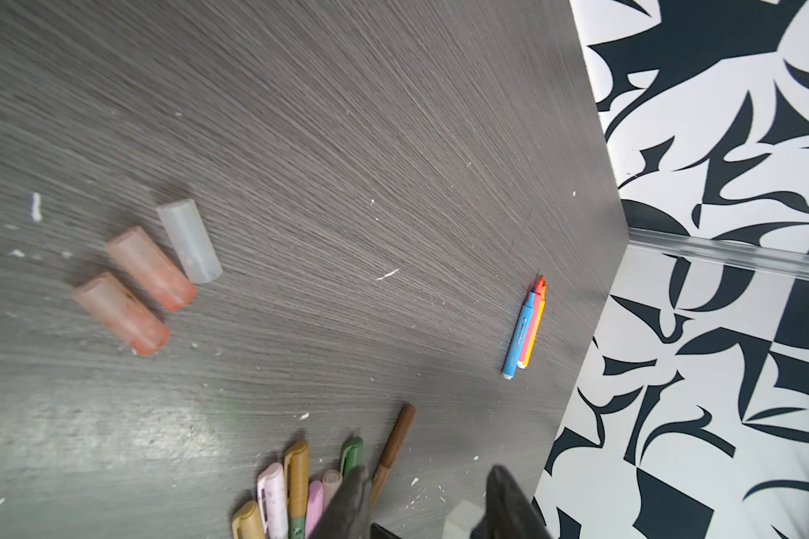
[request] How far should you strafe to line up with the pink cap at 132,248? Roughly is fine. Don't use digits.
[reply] left by twelve centimetres
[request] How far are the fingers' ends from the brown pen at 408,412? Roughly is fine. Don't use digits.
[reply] twenty-four centimetres
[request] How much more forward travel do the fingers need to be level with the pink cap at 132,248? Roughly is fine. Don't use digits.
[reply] eight centimetres
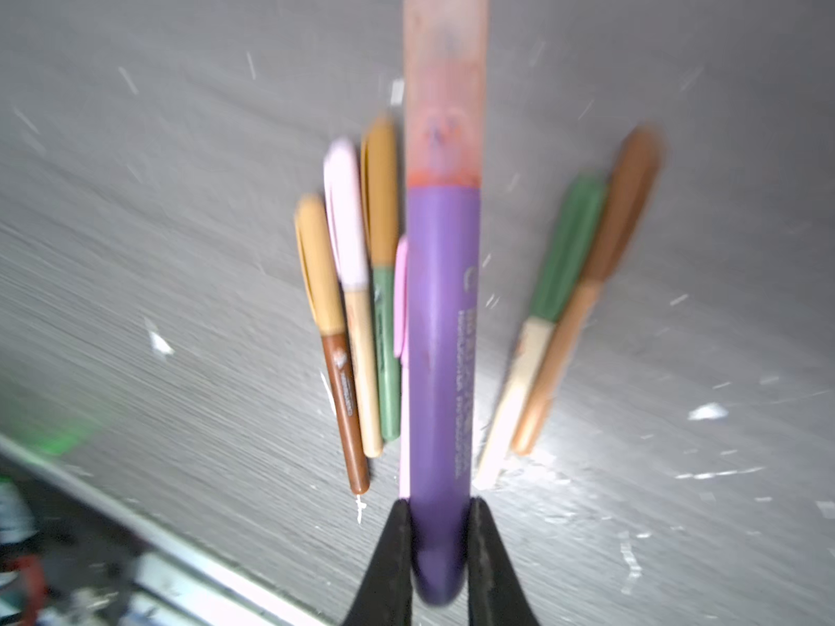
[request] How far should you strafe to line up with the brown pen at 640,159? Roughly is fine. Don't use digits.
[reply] right by eight centimetres
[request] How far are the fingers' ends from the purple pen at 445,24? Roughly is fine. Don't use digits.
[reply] ten centimetres
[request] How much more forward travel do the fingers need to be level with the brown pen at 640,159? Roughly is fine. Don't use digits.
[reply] nine centimetres
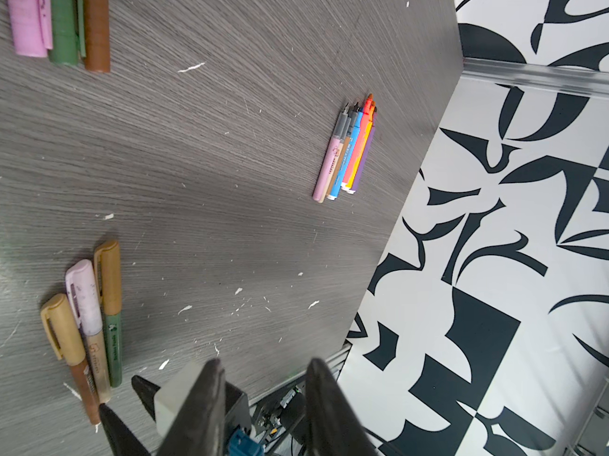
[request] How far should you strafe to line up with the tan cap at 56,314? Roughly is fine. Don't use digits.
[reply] left by fourteen centimetres
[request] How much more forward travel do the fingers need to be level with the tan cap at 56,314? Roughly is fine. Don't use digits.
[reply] nine centimetres
